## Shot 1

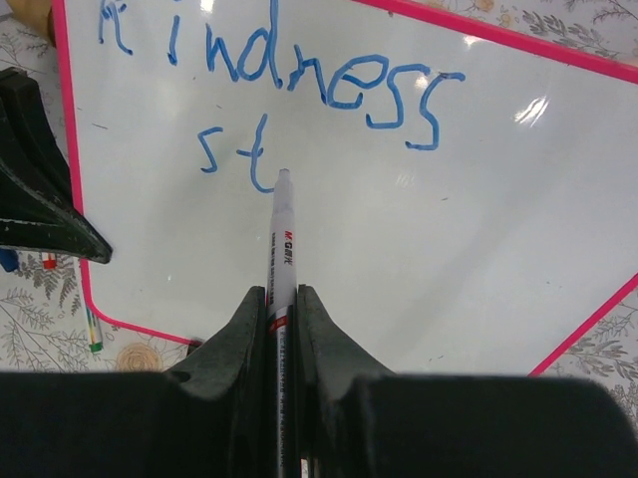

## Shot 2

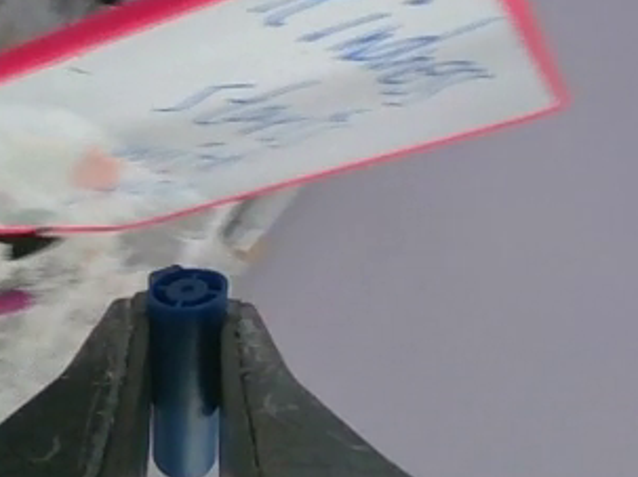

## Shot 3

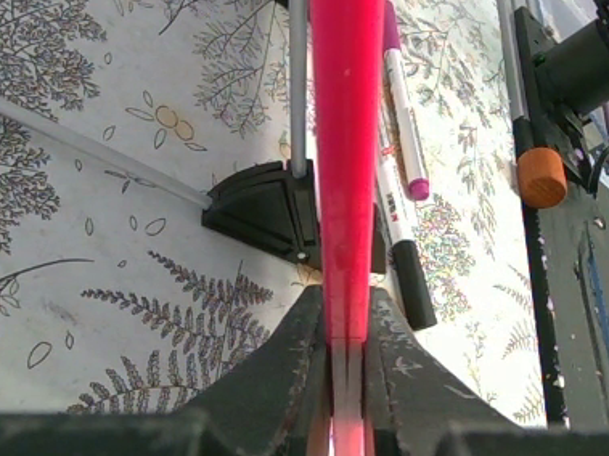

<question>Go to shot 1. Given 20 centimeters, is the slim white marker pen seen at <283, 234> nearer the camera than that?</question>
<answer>yes</answer>
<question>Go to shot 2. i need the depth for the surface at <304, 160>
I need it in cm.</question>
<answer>approximately 46.4 centimeters</answer>
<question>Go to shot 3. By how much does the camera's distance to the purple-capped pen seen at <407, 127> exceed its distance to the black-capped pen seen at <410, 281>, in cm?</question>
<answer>approximately 6.4 centimeters</answer>
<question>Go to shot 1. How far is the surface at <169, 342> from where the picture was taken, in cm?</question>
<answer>approximately 37.2 centimeters</answer>
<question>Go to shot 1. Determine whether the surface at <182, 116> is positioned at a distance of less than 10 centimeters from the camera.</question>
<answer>no</answer>
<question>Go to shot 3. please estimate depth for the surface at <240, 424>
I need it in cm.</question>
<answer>approximately 7.8 centimeters</answer>
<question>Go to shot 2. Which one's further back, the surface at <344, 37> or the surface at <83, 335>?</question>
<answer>the surface at <83, 335></answer>
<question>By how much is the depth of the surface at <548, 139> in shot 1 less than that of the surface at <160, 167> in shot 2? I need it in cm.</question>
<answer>15.9 centimeters</answer>
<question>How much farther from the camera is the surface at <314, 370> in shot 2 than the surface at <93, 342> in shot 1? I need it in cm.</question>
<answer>57.7 centimeters</answer>
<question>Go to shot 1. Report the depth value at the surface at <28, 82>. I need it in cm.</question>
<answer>approximately 25.1 centimeters</answer>
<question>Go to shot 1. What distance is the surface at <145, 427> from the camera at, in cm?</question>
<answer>approximately 3.2 centimeters</answer>
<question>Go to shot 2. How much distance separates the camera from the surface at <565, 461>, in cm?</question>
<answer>approximately 87.5 centimeters</answer>
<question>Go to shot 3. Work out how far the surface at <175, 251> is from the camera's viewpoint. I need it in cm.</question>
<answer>approximately 23.0 centimeters</answer>
